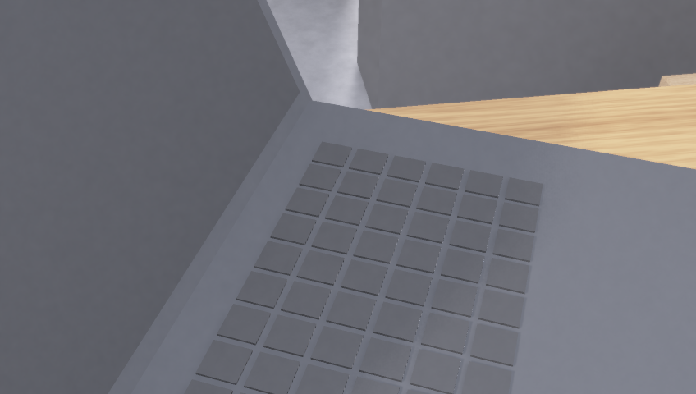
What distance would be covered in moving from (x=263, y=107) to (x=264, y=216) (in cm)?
6.0

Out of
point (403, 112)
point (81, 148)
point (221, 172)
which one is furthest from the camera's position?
point (403, 112)

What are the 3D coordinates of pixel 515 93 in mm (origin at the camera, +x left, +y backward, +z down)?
(-431, -1970, -264)

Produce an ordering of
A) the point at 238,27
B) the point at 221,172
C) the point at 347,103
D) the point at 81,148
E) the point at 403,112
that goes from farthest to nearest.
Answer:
the point at 347,103 > the point at 403,112 > the point at 238,27 > the point at 221,172 > the point at 81,148

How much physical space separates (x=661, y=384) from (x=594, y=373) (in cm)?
2.4

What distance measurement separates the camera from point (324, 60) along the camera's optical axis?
220.0 cm

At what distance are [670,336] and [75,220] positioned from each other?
0.226 meters

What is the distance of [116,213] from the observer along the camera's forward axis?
0.914 feet

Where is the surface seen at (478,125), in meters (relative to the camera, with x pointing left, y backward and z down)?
(-0.072, -0.425, -0.039)

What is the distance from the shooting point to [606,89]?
2.006 m

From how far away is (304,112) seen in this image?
16.18 inches

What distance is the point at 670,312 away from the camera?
308 millimetres

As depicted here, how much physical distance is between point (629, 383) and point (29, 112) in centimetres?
23.0

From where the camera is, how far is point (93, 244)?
26.7cm

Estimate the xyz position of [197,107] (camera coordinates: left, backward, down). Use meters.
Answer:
(0.064, -0.328, -0.038)

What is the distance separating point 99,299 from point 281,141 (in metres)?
0.147

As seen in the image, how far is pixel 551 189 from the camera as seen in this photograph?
36.5 centimetres

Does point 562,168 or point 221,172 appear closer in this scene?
point 221,172

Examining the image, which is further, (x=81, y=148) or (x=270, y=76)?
(x=270, y=76)

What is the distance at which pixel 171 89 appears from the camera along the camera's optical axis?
315mm

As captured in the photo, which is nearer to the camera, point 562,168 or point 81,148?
point 81,148

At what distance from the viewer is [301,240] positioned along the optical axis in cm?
33.5

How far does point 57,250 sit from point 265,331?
0.085 metres
